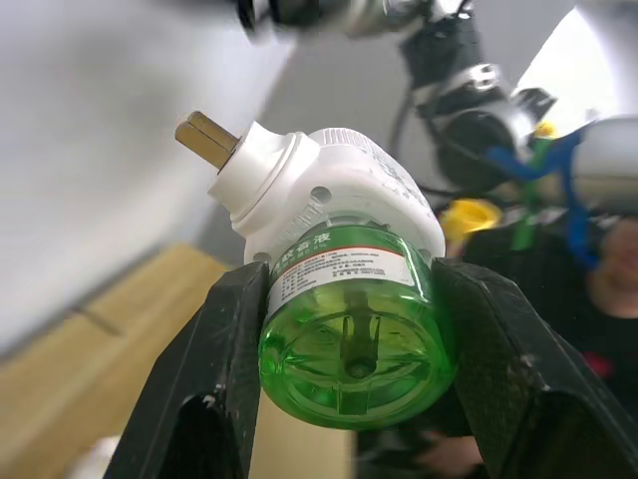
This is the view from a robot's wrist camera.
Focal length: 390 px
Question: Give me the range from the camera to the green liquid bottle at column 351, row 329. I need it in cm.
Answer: roughly 7.7 cm

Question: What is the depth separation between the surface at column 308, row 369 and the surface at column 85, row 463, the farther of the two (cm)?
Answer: roughly 16.6 cm

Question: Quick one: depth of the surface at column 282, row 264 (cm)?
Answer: roughly 8.9 cm

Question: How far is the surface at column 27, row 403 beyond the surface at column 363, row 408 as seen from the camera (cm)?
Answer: roughly 17.8 cm

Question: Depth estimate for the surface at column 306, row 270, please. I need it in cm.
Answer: roughly 8.2 cm

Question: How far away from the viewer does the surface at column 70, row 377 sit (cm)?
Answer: roughly 29.7 cm

